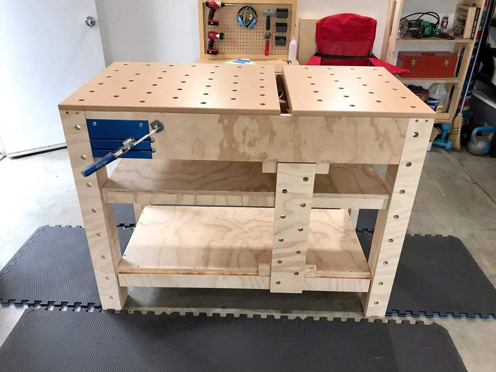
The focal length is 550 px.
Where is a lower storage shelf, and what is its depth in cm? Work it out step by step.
Pixel: (237, 249)
Opposite edges: (127, 247), (363, 254)
Apparent size = √((363 − 127)² + (254 − 247)²) = 236 px
Actual size ≈ 96.8 cm
Distance from the camera = focal length × actual size ÷ apparent size = 550 × 96.8 ÷ 236 = 225.6 cm
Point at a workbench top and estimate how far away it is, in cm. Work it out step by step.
Pixel: (246, 90)
Opposite edges: (67, 98), (434, 112)
Apparent size = √((434 − 67)² + (112 − 98)²) = 367 px
Actual size ≈ 129.4 cm
Distance from the camera = focal length × actual size ÷ apparent size = 550 × 129.4 ÷ 367 = 193.9 cm
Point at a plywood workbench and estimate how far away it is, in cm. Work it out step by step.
Pixel: (246, 175)
Opposite edges: (73, 170), (417, 178)
Apparent size = √((417 − 73)² + (178 − 170)²) = 344 px
Actual size ≈ 125.0 cm
Distance from the camera = focal length × actual size ÷ apparent size = 550 × 125.0 ÷ 344 = 199.9 cm
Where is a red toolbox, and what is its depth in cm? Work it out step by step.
Pixel: (427, 64)
Opposite edges: (396, 63), (456, 65)
Apparent size = √((456 − 396)² + (65 − 63)²) = 60 px
Actual size ≈ 39.3 cm
Distance from the camera = focal length × actual size ÷ apparent size = 550 × 39.3 ÷ 60 = 360.2 cm
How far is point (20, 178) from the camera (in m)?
3.30
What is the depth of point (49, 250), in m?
2.58
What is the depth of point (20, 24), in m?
3.22
